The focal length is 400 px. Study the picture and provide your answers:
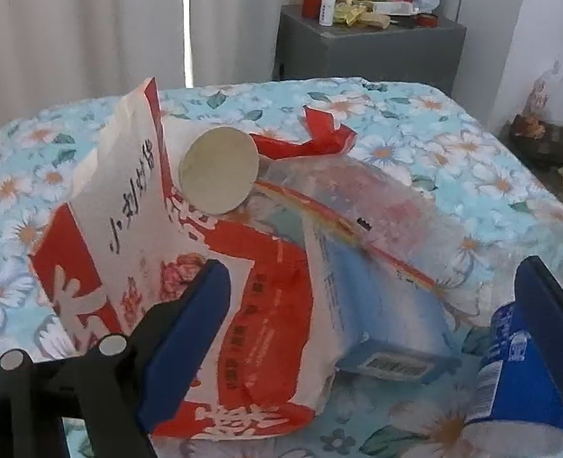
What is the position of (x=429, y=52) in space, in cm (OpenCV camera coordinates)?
(43.9, -53.5, 106.8)

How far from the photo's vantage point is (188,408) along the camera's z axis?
0.658ft

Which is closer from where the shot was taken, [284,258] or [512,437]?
[512,437]

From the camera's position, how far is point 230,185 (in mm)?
325

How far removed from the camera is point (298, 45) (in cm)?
104.1

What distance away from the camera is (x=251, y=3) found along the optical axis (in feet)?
3.292

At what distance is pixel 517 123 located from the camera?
123.3 centimetres

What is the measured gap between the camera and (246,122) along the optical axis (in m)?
0.421

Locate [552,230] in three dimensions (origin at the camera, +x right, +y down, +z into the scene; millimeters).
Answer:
(254, 11, 317)

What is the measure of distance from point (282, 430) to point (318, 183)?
0.143 m

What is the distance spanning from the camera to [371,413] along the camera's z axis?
20.9cm

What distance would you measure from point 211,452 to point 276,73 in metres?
1.174

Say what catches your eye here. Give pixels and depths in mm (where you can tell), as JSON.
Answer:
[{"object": "empty Pepsi bottle", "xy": [522, 376], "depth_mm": 161}, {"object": "paper cup", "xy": [218, 170], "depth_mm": 313}, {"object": "grey cabinet", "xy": [365, 49], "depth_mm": 965}, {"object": "flowered blue cloth", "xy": [404, 123], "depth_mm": 444}, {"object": "clear plastic wrapper", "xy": [365, 200]}, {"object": "light blue carton", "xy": [372, 296], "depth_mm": 196}]

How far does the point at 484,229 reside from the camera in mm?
316

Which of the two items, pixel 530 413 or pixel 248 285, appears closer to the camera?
pixel 530 413

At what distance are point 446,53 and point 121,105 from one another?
1205 mm

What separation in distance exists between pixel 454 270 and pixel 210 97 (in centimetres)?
34.6

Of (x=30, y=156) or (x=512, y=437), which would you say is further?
(x=30, y=156)
